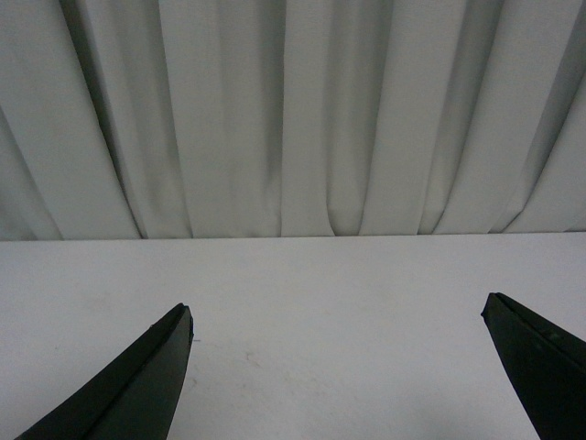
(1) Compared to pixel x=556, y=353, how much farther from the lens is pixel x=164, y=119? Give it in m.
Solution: 0.391m
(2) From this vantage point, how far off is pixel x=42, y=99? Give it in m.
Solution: 0.428m
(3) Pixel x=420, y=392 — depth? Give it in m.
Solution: 0.358m
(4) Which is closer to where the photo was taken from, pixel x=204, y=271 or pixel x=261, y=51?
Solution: pixel x=261, y=51
